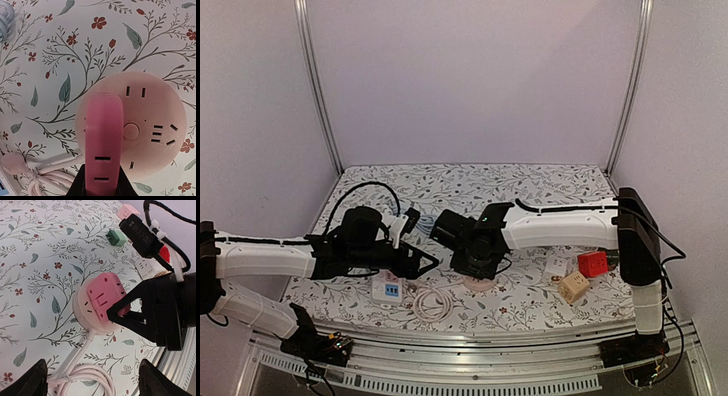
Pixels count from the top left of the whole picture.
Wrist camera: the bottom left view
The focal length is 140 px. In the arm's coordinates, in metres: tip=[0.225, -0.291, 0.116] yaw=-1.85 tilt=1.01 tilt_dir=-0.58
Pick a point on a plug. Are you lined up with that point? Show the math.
Plug: at (102, 296)
Where the gripper would land if lowered straight down: (59, 366)
Gap right in the picture: about 0.039 m
Gap up in the picture: about 0.096 m
Picture right, in the arm's axes = (cos(yaw), sin(yaw)) = (cos(-1.85), sin(-1.85)) = (-0.276, -0.961)
Picture up, in the arm's axes = (-sin(yaw), cos(yaw)) = (0.961, -0.276)
Move = gap right * picture right + gap up * picture up = 0.039 * (-0.276, -0.961) + 0.096 * (0.961, -0.276) = (0.081, -0.064) m
Goal = tip + move = (0.225, -0.291) + (0.081, -0.064) = (0.306, -0.355) m
Distance to move = sqrt(0.081^2 + (-0.064)^2) = 0.103 m
Lined up (within 0.02 m)? 0.103 >= 0.02, so no
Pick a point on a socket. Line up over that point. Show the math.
Socket: at (84, 312)
Where the gripper would land if lowered straight down: (59, 366)
Gap right in the picture: about 0.027 m
Gap up in the picture: about 0.084 m
Picture right, in the arm's axes = (cos(yaw), sin(yaw)) = (cos(-1.85), sin(-1.85)) = (-0.276, -0.961)
Picture up, in the arm's axes = (-sin(yaw), cos(yaw)) = (0.961, -0.276)
Move = gap right * picture right + gap up * picture up = 0.027 * (-0.276, -0.961) + 0.084 * (0.961, -0.276) = (0.073, -0.049) m
Goal = tip + move = (0.225, -0.291) + (0.073, -0.049) = (0.298, -0.340) m
Distance to move = sqrt(0.073^2 + (-0.049)^2) = 0.088 m
Lined up before moving (within 0.02 m)? 0.088 >= 0.02, so no
